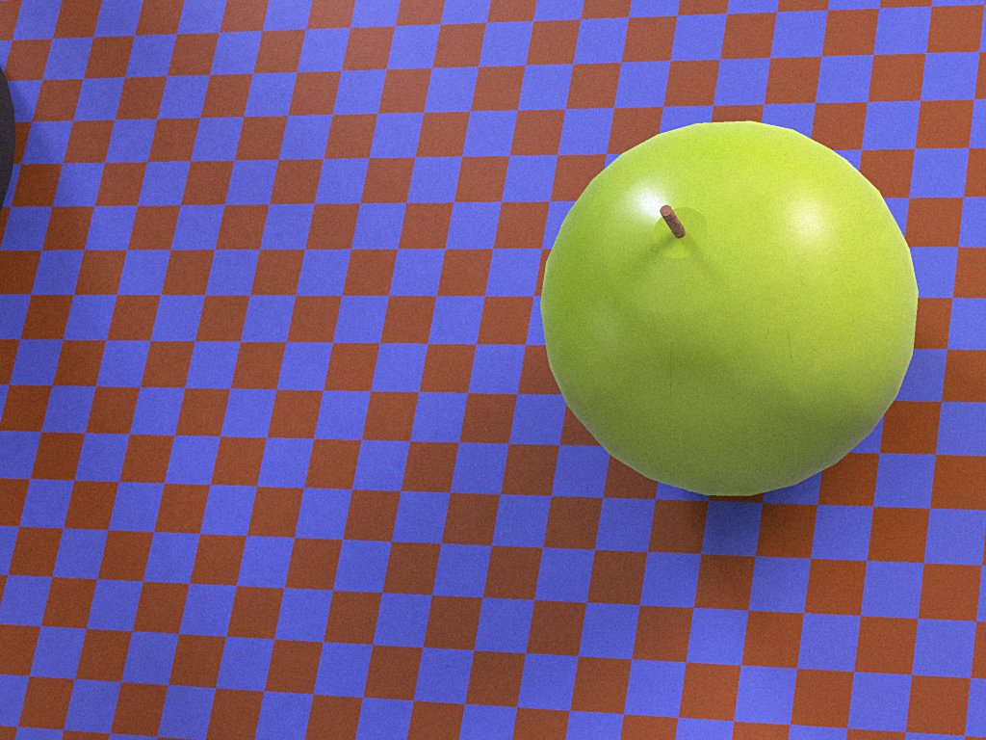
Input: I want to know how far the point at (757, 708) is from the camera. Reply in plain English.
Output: It's 23.2 in away.
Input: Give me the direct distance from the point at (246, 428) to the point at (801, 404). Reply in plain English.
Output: ~6.4 in
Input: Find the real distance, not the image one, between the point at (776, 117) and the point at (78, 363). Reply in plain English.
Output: The distance is about 7.3 in.
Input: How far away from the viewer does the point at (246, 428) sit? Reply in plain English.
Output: It's roughly 26.1 in from the lens.
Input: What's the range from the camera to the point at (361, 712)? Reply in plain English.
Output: 24.5 in or so.
